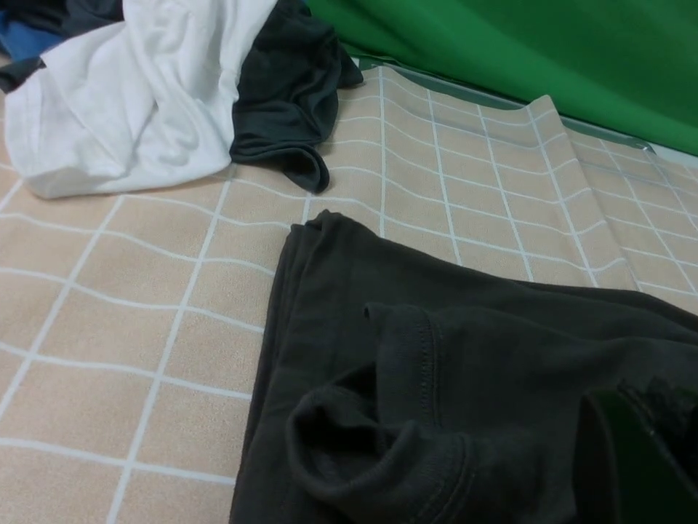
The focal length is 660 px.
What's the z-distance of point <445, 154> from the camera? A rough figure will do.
Maybe 50 cm.

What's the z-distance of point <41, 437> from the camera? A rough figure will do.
Maybe 24 cm.

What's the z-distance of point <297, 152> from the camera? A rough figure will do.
Maybe 42 cm.

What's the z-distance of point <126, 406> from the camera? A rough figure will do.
Maybe 26 cm.

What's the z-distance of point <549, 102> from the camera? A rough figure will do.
Maybe 58 cm.

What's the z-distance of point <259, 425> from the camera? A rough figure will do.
Maybe 24 cm.

